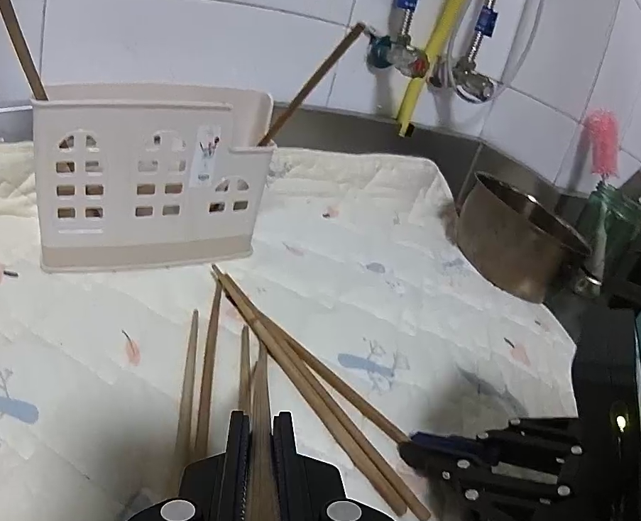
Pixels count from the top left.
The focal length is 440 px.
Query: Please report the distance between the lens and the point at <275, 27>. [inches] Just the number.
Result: 16.9
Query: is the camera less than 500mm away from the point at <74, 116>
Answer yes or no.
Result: yes
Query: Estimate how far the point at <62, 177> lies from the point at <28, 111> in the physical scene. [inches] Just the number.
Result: 4.5
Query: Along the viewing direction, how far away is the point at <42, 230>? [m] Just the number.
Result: 0.289
